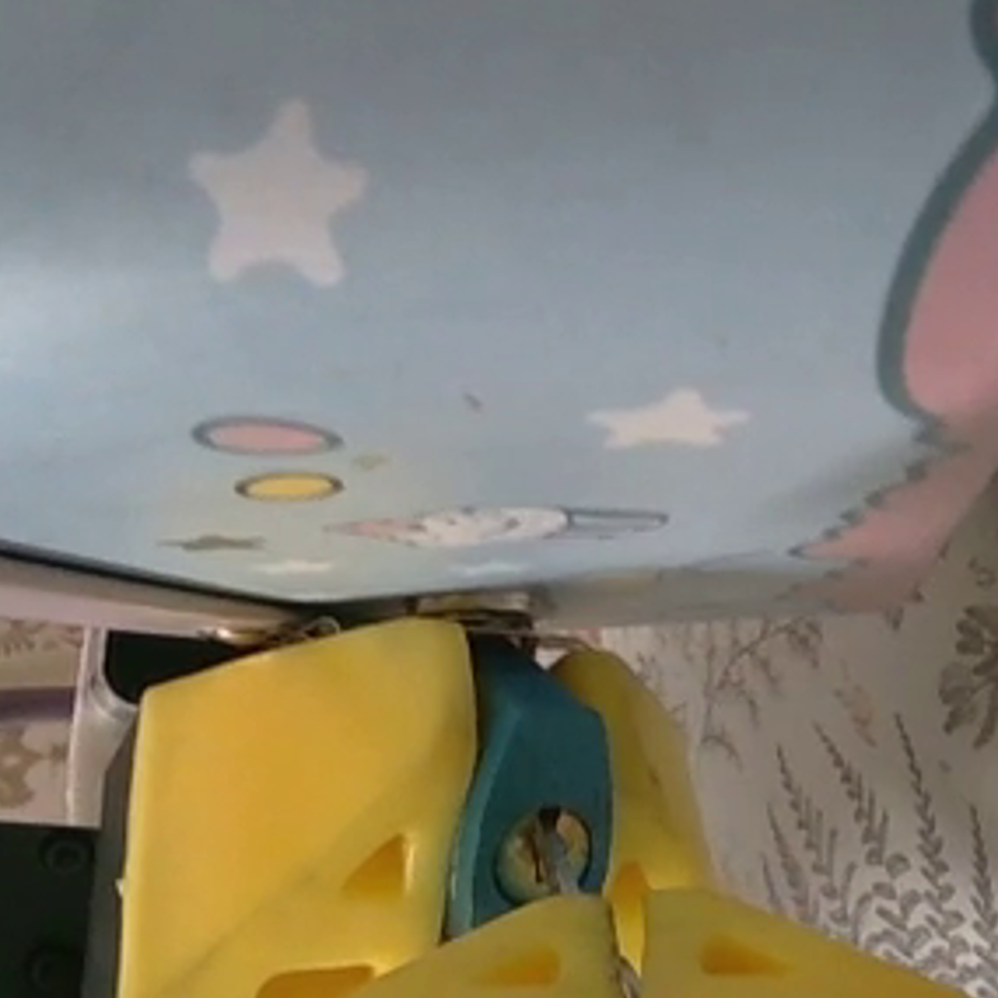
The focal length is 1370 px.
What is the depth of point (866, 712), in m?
0.25
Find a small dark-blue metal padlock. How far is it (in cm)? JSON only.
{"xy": [523, 807], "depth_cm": 10.7}
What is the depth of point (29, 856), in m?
0.16
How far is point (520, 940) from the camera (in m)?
0.08
